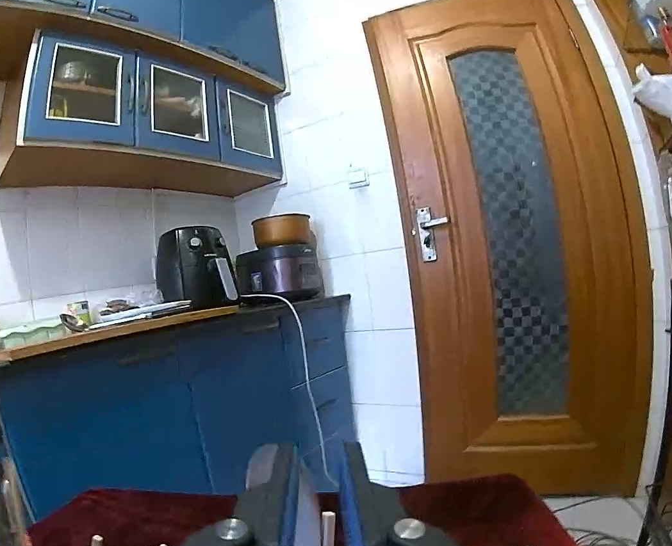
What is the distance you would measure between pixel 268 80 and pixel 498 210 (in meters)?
1.061

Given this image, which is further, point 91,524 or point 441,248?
point 441,248

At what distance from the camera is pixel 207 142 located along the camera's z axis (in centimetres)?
129.6

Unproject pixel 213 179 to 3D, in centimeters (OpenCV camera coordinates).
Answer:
(-47.9, -38.9, 149.5)

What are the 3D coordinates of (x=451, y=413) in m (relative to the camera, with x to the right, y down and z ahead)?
(0.410, 0.472, 1.261)

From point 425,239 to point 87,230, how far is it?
114.9 cm

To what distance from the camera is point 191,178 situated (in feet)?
4.621

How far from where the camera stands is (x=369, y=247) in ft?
4.919

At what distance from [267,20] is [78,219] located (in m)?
1.249

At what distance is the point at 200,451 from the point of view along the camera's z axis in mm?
852

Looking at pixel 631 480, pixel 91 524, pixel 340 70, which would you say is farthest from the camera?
pixel 340 70

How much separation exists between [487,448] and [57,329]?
1.457m

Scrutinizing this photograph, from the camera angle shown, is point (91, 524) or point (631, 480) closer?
point (91, 524)

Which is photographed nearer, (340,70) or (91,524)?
(91,524)

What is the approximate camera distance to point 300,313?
51.14 inches

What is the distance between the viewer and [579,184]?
42.96 inches

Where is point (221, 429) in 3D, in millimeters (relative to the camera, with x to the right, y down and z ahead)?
(-297, 400, 930)

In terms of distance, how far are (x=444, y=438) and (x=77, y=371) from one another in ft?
3.865

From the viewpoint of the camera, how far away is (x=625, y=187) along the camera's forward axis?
3.341ft

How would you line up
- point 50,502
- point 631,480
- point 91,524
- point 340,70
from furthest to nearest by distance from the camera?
point 340,70 > point 631,480 > point 50,502 > point 91,524

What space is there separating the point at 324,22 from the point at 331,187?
0.828 meters

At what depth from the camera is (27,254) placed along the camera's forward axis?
0.957m

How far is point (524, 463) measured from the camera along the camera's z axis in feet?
3.752
